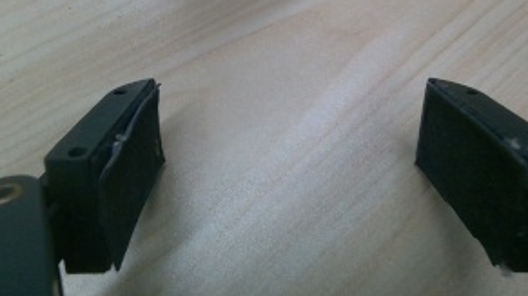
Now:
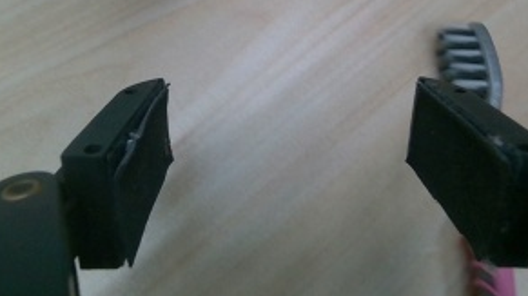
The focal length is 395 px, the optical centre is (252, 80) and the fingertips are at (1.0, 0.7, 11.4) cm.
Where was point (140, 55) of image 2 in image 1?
[220, 78]
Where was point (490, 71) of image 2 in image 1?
out of view
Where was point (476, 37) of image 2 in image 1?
out of view
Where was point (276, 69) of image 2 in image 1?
[383, 94]
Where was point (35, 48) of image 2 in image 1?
[100, 72]
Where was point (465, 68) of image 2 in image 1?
out of view
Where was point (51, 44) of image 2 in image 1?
[118, 67]
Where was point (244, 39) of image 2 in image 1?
[339, 59]
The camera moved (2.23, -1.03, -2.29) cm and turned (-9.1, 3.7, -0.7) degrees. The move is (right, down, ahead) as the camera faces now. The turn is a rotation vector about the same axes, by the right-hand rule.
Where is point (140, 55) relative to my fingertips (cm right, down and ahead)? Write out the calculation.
In image 1: (220, 78)
Lens distortion: small
Corrected for the turn = (220, 78) rotated by (9.1, -3.7, 0.7) degrees = (194, 14)
Parallax in x = 194 - 140 = 54 px
Pixels from centre = 194 - 252 = -58 px
Depth = (focal length · move right - pixels from centre · move ahead) / parallax = (395 · 2.23 - (-58) · (-2.29)) / 54 = (880.85 - 132.82) / 54 = 748.03 / 54 = 13.9 cm
Right of the camera = (x - centre x) · depth / focal length = (140 - 252) · 13.9 / 395 = -3.9 cm
Down from the camera = (y - centre y) · depth / focal length = (55 - 80) · 13.9 / 395 = -0.9 cm
From the fingertips = (right, down, depth) - fingertips = (-3.9, -0.9, 13.9) - (1.0, 0.7, 11.4) = (-4.9, -1.6, 2.5) cm
Would the fingertips close on that exact spot? no
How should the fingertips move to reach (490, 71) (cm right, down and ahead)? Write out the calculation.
In image 1: out of view, so can't triangulate
Depth by eye ≈ 13.1 cm
Right of the camera = (x - centre x) · depth / focal length = (490 - 252) · 13.1 / 395 = 7.9 cm
Down from the camera = (y - centre y) · depth / focal length = (71 - 80) · 13.1 / 395 = -0.3 cm
From the fingertips = (right, down, depth) - fingertips = (7.9, -0.3, 13.1) - (1.0, 0.7, 11.4) = (6.9, -1.0, 1.7) cm
Would the fingertips close on that exact spot? no
